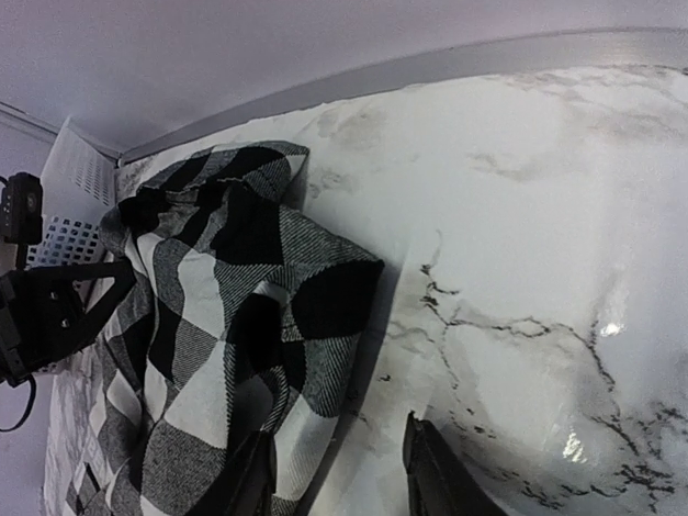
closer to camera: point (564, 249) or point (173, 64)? Between point (564, 249) and point (173, 64), the lens is nearest to point (564, 249).
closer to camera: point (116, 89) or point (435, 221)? Between point (116, 89) and point (435, 221), the lens is nearest to point (435, 221).
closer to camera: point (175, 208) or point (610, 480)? Between point (175, 208) and point (610, 480), the lens is nearest to point (610, 480).
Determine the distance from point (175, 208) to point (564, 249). The distance separating point (175, 208) and point (564, 249) is roughly 20.1 cm.
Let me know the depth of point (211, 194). The distance between the lens and point (211, 194) is 18.2 cm.
